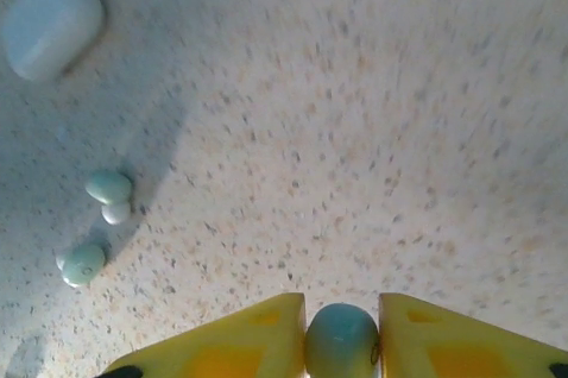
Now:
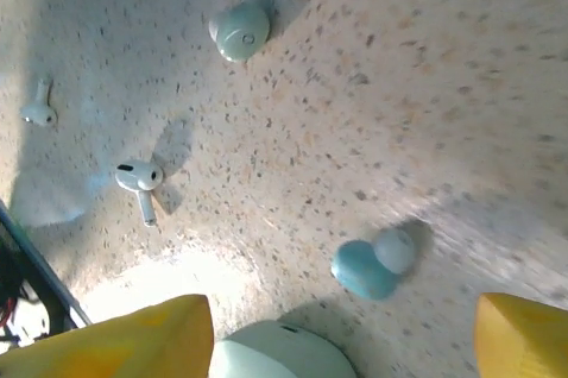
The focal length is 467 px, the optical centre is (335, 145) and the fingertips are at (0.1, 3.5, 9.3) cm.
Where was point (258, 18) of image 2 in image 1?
[95, 252]
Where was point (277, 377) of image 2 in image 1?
out of view
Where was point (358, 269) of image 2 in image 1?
out of view
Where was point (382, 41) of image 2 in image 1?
[180, 262]
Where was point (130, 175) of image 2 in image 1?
out of view
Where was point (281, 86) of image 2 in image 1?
[116, 299]
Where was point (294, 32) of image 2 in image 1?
[123, 259]
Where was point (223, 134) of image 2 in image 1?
[72, 344]
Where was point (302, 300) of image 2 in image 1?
out of view
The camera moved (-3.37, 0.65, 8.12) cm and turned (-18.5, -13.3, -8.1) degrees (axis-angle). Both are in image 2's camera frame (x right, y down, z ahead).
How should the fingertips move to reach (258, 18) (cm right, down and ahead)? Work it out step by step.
Match in image 1: (95, 252)
Lens distortion: small
With the camera's turn undone = (95, 252) rotated by (18.5, 13.3, 8.1) degrees = (220, 72)
Disparity in y = 72 − 18 = 54 px
Pixels from centre = 72 − 145 = -73 px
Depth = (focal length × move down − pixels from centre × move ahead) ÷ disparity = (467 × 0.65 − (-73) × 8.12) ÷ 54 = (303.55 − (-592.76)) ÷ 54 = 896.31 ÷ 54 = 16.6 cm
Right of the camera = (x − centre x) × depth ÷ focal length = (258 − 335) × 16.6 ÷ 467 = -2.7 cm
Down from the camera = (y − centre y) × depth ÷ focal length = (18 − 145) × 16.6 ÷ 467 = -4.5 cm
Offset = (right, down, depth) − fingertips = (-2.7, -4.5, 16.6) − (0.1, 3.5, 9.3) = (-2.8, -8.0, 7.3) cm
If I closed now, would that point be between the fingertips? no
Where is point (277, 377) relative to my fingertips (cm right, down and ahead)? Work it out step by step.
Match in image 1: out of view, so can't triangulate
Depth ≈ 15.0 cm
Right of the camera = (x − centre x) × depth ÷ focal length = (277 − 335) × 15.0 ÷ 467 = -1.9 cm
Down from the camera = (y − centre y) × depth ÷ focal length = (377 − 145) × 15.0 ÷ 467 = 7.5 cm
Offset = (right, down, depth) − fingertips = (-1.9, 7.5, 15.0) − (0.1, 3.5, 9.3) = (-2.0, 4.0, 5.7) cm
If I closed now, would that point be between the fingertips? no
